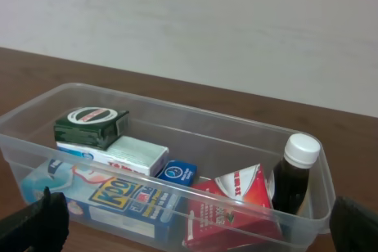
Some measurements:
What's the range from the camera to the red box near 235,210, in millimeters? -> It's roughly 203 millimeters from the lens.
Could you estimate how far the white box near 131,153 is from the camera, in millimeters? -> The depth is 296 millimeters.
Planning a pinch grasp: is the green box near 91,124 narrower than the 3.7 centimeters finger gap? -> no
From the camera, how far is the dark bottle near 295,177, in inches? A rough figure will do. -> Its depth is about 10 inches.
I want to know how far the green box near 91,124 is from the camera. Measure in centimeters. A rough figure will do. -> The depth is 29 centimeters.
